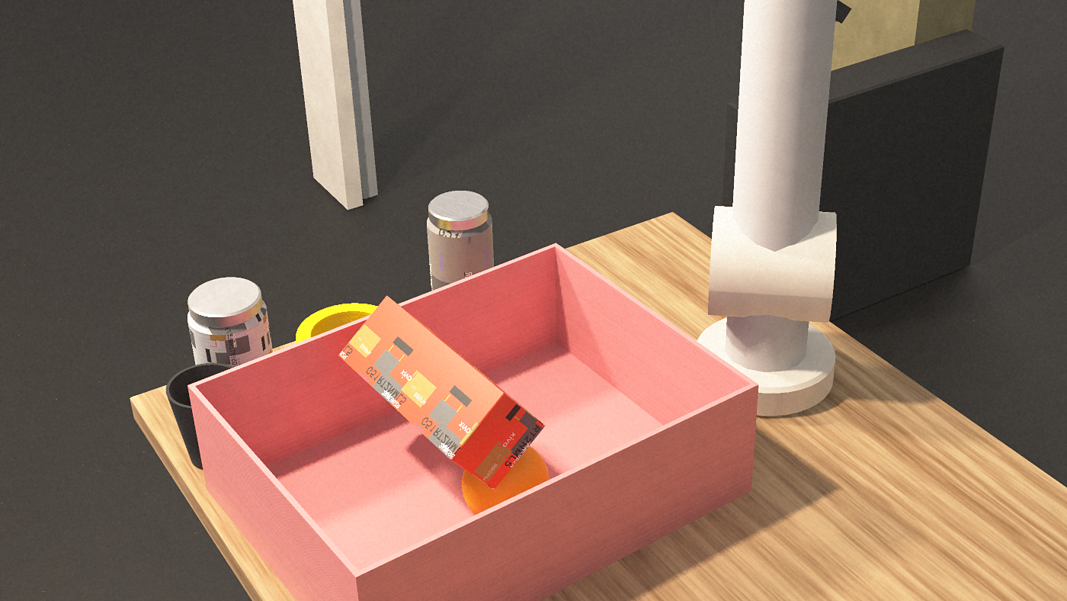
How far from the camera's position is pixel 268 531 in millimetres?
1266

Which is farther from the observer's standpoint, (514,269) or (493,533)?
(514,269)

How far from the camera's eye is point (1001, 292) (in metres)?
2.82

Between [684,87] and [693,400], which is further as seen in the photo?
[684,87]

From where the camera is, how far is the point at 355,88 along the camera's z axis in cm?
303.4

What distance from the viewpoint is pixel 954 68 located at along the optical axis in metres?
2.60

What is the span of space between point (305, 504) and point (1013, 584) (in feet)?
2.03

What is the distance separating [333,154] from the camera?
310.4 cm

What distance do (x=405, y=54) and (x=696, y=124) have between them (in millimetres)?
817

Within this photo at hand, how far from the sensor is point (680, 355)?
1381mm

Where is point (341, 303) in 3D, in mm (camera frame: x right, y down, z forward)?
(-364, 5, 2842)

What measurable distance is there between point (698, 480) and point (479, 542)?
23.3 cm

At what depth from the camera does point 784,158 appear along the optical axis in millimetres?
1349

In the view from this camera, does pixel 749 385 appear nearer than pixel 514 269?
Yes

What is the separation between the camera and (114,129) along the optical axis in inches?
137.19

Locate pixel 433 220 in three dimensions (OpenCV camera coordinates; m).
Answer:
(-0.102, -0.081, 1.538)

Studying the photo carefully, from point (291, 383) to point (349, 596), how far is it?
296 millimetres

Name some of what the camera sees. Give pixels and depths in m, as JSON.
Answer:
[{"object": "box", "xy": [441, 393], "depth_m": 1.269}]
